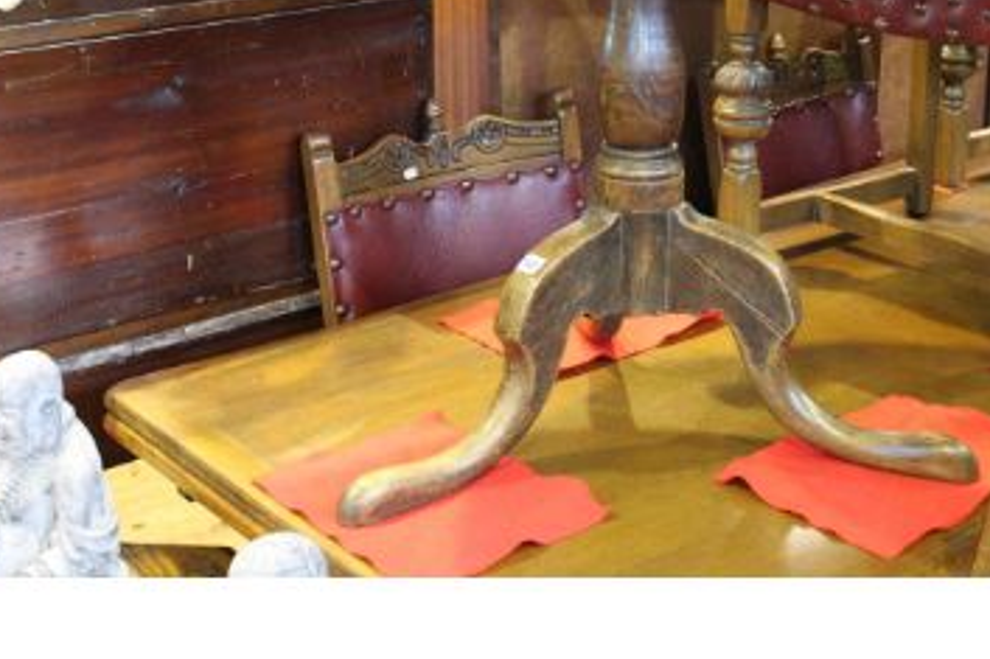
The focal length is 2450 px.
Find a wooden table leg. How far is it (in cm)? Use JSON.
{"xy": [643, 239], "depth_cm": 252.3}
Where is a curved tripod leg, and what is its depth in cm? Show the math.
Pixel: (525, 363)
Opposite edges: (360, 525), (618, 217)
Apparent span = √((618 − 360)² + (525 − 217)²) = 402 px
Physical span ≈ 40.5 cm
Depth = focal length × physical span ÷ apparent span = 2450 × 40.5 ÷ 402 = 246.8 cm
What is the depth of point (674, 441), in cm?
257.8
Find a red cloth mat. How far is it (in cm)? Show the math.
Pixel: (444, 520)
Opposite edges: (259, 483), (601, 520)
Apparent span = √((601 − 259)² + (520 − 483)²) = 344 px
Physical span ≈ 33.9 cm
Depth = focal length × physical span ÷ apparent span = 2450 × 33.9 ÷ 344 = 241.4 cm
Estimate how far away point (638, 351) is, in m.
2.811
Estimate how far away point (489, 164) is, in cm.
305.3
